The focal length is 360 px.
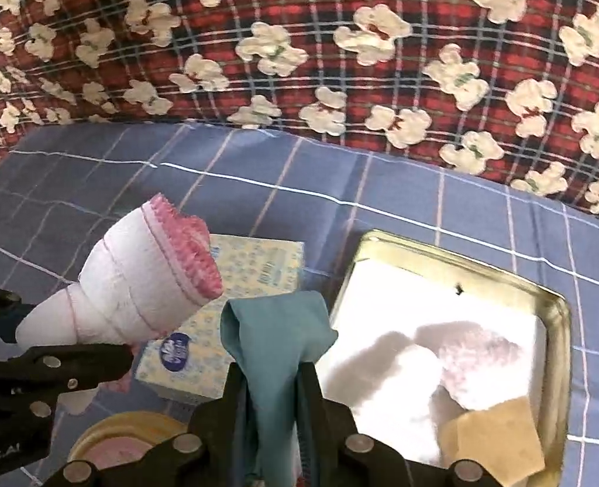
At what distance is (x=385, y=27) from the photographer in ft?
1.000

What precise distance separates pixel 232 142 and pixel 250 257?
9.33 inches

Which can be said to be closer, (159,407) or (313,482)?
(313,482)

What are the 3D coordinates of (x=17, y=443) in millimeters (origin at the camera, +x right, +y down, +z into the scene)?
(-78, 54, 65)

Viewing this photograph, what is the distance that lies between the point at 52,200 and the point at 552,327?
1.941 feet

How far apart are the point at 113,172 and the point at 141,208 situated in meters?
0.350

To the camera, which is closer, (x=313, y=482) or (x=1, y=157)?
(x=313, y=482)

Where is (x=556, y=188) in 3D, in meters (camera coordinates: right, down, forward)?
(0.337, -0.080, 0.379)

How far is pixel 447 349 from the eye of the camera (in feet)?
0.733

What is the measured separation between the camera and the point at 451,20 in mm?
278

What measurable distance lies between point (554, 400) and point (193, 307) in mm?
272

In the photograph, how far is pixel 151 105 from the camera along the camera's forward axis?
457 mm

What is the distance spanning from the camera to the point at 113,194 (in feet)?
1.301

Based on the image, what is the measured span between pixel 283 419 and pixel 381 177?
0.345 meters

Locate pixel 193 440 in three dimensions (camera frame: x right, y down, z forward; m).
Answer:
(-0.024, 0.045, 0.071)

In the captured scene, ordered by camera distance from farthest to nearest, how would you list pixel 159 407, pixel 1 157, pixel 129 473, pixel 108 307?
pixel 1 157 > pixel 159 407 > pixel 108 307 > pixel 129 473

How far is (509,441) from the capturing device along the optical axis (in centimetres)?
17.9

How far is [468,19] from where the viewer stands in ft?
0.889

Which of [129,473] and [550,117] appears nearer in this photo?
[129,473]

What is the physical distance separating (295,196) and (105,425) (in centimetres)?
28.6

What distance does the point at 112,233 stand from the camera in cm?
13.4

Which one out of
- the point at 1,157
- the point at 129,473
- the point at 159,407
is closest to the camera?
the point at 129,473

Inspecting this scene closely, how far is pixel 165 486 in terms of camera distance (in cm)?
5.5
